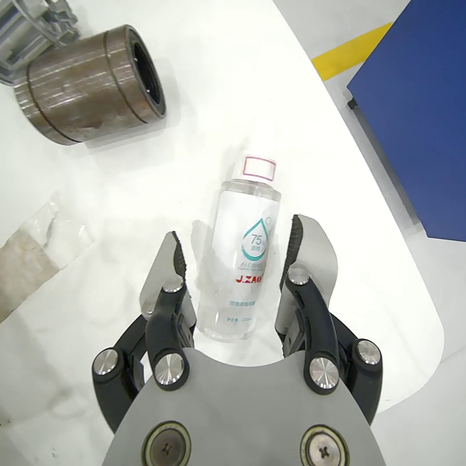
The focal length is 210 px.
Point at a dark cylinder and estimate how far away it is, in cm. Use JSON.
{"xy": [99, 86], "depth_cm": 10.8}
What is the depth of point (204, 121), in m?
0.15
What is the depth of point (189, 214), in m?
0.16
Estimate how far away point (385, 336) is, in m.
0.16
